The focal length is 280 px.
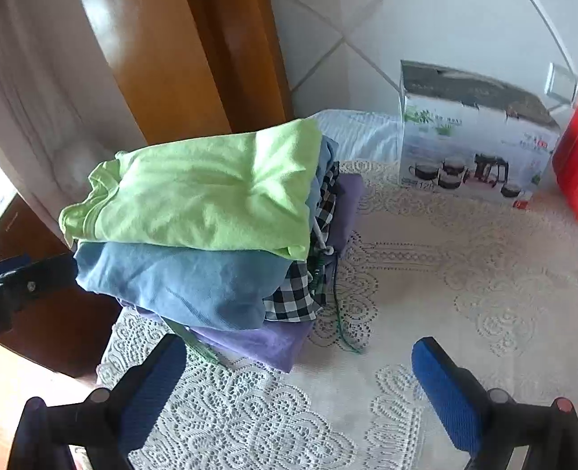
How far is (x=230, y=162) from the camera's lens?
23.4cm

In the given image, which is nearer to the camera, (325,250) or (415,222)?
(325,250)

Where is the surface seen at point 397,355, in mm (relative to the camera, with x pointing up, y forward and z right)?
(-109, 219, 99)

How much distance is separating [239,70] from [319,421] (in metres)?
0.611

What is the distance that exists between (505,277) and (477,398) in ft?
0.854

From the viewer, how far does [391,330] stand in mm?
235

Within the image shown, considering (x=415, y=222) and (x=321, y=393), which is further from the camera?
(x=415, y=222)

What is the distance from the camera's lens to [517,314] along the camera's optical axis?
8.20 inches

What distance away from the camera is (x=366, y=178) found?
363mm

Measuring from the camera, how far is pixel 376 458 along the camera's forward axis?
0.164m

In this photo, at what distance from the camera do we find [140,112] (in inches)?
23.47

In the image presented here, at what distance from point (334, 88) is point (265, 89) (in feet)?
0.528

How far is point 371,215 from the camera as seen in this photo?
32.2cm

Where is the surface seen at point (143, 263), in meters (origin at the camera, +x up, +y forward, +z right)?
(-0.022, 0.202, -0.119)

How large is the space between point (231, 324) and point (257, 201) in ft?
0.295

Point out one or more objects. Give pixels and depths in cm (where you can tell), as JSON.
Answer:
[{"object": "tiled wall", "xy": [454, 14]}, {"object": "lace cloth", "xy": [499, 296]}, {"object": "purple garment", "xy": [270, 341], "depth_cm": 22.6}, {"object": "blue garment", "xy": [181, 283], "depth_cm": 18.6}, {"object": "printed box", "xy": [472, 135], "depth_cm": 24.7}, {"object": "green shirt", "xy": [208, 193], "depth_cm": 21.2}]

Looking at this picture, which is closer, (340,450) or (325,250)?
(340,450)

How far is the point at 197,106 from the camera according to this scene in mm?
554
